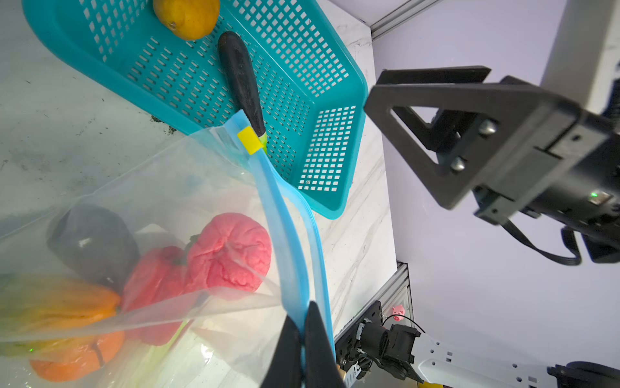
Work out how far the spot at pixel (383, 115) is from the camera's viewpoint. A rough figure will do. Around 14 cm.
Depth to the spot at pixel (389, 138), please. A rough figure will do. Around 14 cm.
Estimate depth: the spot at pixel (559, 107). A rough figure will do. Around 10 cm.
